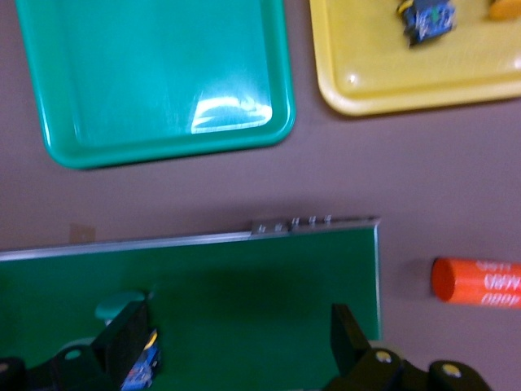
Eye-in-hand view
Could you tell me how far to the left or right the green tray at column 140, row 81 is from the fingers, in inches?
Left: 4.5 inches.
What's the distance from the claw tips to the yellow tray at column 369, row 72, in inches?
10.8 inches.
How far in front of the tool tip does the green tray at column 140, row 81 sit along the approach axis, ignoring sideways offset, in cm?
18.3 centimeters.
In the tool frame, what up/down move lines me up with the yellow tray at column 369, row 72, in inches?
Up: 6.6 inches.
